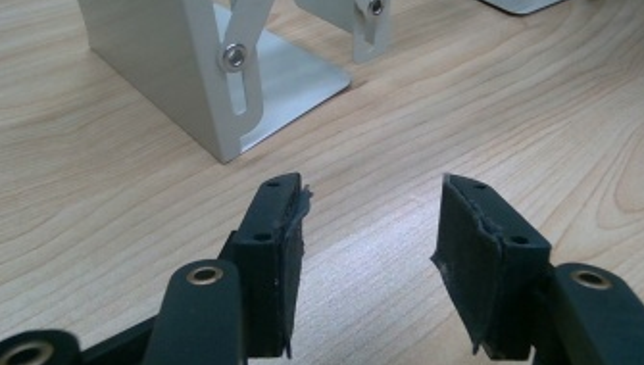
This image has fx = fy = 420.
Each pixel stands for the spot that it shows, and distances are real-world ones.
Straight-line distance, the spot at column 95, row 37 to the spot at column 629, row 310: 0.259 m.
The vector from the spot at column 247, row 143 to the spot at column 639, row 137 has a length of 0.186 m.
The distance from the camera to the spot at column 629, row 310 is 0.059 m.
The distance separating the spot at column 604, row 237 and the spot at column 241, row 129 is roughly 0.151 m.
